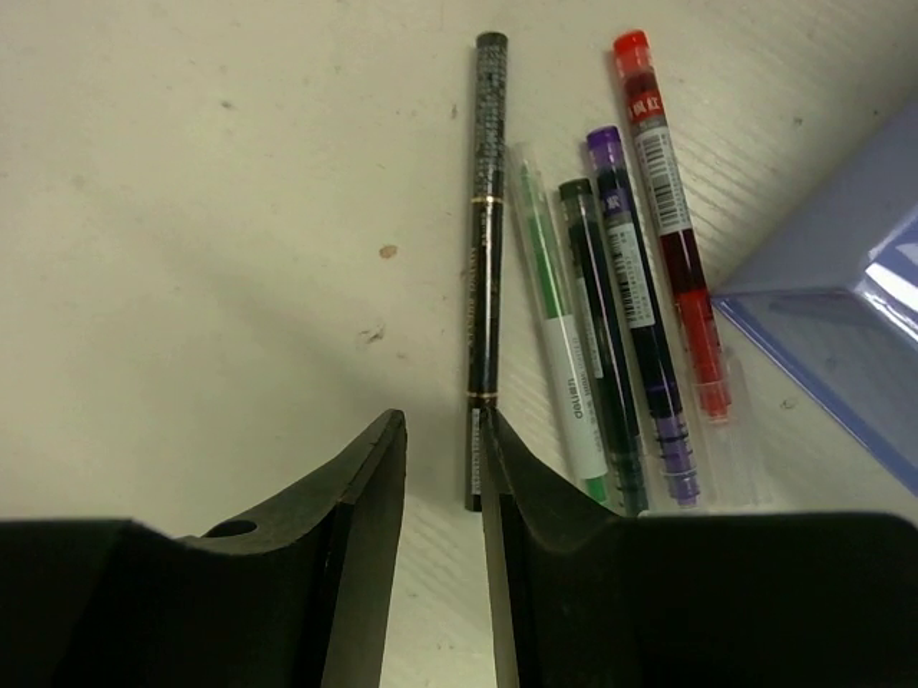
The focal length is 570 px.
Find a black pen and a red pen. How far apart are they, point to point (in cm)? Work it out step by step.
Black pen: pixel (486, 258), depth: about 16.7 cm
Red pen: pixel (673, 244), depth: about 16.2 cm
Difference in the image plane: about 5.3 cm
Depth difference = 16.7 - 16.2 = 0.5 cm
Straight-line distance = sqrt(difference in the image plane^2 + depth difference^2) = sqrt(5.3^2 + 0.5^2) = 5.3 cm
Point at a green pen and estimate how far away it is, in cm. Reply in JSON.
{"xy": [552, 330], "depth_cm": 17.0}
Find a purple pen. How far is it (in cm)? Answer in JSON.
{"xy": [641, 330], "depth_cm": 16.4}
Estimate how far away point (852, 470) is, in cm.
16.6
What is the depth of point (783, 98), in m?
0.162
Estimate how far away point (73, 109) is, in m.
0.184
